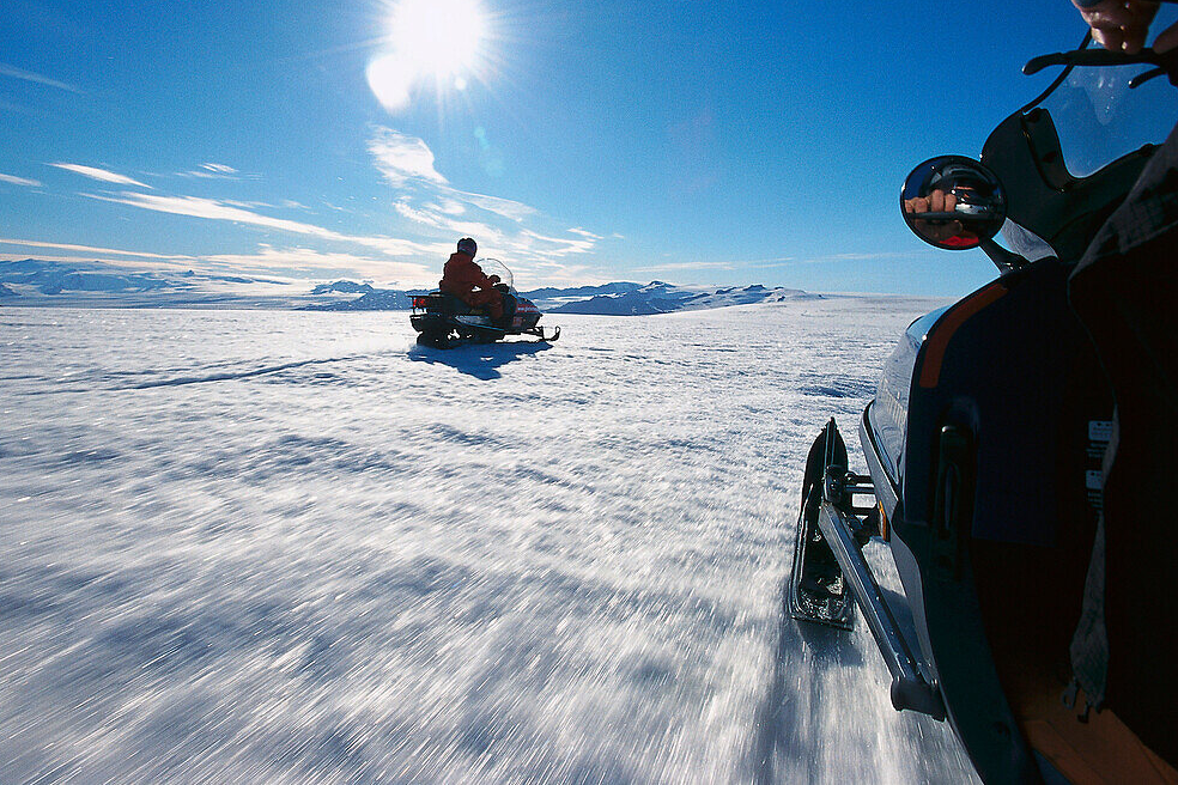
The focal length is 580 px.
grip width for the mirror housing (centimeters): 11.4
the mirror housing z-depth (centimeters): 70.5
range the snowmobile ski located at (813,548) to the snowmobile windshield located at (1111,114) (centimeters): 78.5
